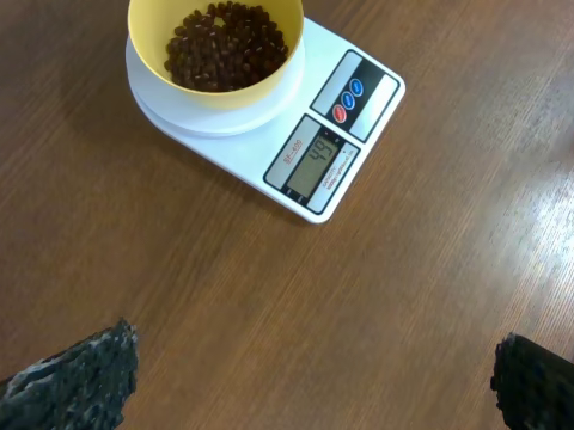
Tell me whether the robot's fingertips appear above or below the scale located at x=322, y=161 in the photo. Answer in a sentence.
In the photo, the robot's fingertips are below the scale located at x=322, y=161.
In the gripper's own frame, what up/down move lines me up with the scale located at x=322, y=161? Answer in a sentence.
The up/down offset of the scale located at x=322, y=161 from the tool axis, in gripper coordinates, is 1.1 in down.
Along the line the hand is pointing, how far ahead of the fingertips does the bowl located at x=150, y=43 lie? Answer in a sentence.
In the pointing direction, the distance still to close between the jaws and the bowl located at x=150, y=43 is 9.1 in.
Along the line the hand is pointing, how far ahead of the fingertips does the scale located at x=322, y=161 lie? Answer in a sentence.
In the pointing direction, the distance still to close between the jaws and the scale located at x=322, y=161 is 9.3 in.
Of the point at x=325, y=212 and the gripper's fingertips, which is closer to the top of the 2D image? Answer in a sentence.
The point at x=325, y=212 is closer to the top edge than the gripper's fingertips.
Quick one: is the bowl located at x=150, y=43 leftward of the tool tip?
yes
